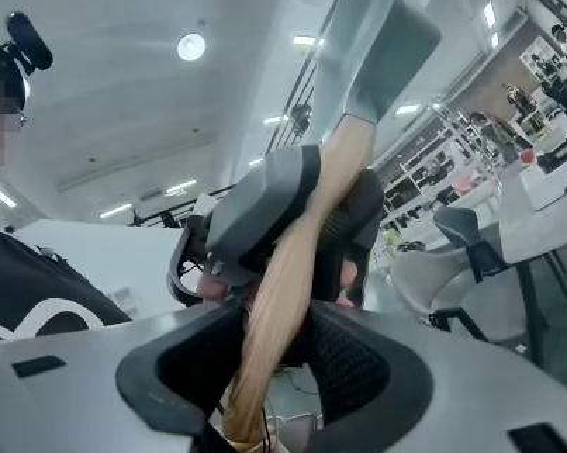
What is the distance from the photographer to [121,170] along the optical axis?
15.071 ft

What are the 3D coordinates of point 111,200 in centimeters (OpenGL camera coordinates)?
(-521.0, 64.0, -531.4)

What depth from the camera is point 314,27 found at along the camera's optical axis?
2.974 m

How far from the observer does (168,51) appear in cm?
270.0

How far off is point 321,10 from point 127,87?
377.0cm

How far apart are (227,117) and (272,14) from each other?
8.837 feet

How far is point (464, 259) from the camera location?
80.9 cm

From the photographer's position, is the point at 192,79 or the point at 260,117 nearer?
the point at 192,79

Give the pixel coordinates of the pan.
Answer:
(376, 47)

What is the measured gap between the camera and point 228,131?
5.326m

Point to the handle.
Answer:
(291, 251)

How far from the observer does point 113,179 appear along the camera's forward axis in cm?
467.5

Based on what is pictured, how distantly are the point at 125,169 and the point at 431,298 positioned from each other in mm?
6389

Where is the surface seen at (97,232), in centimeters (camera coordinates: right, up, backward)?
(-268.5, -18.0, -249.0)

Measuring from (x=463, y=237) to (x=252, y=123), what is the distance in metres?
5.054

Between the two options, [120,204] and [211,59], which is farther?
[120,204]

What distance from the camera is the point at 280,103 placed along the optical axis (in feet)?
15.137

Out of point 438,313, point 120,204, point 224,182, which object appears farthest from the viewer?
point 224,182

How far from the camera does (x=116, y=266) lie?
239.2 centimetres
